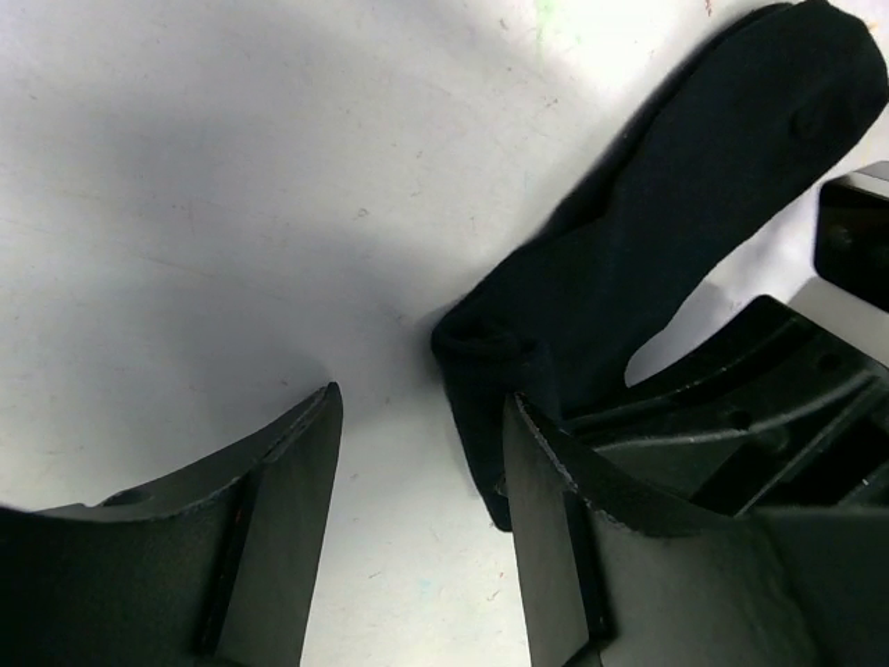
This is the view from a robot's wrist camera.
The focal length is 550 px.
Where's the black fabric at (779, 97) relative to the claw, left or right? Looks like right.
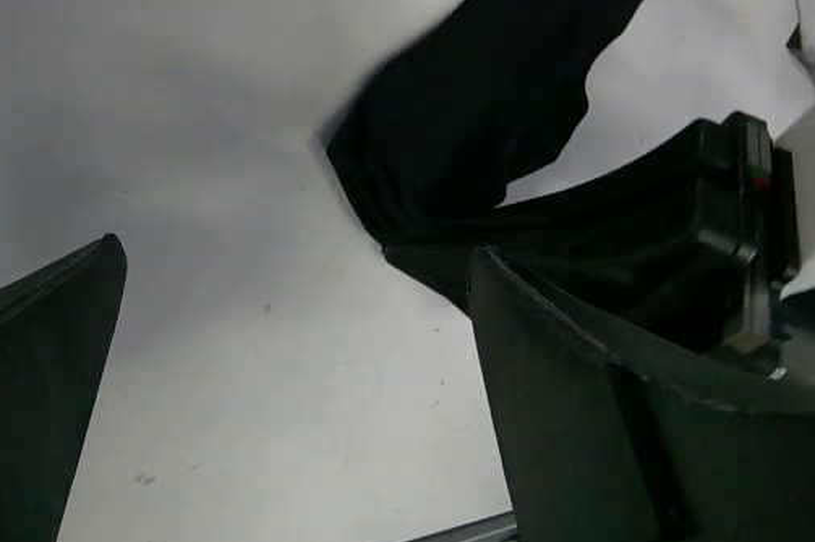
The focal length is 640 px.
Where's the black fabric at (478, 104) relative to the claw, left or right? Looks like right.
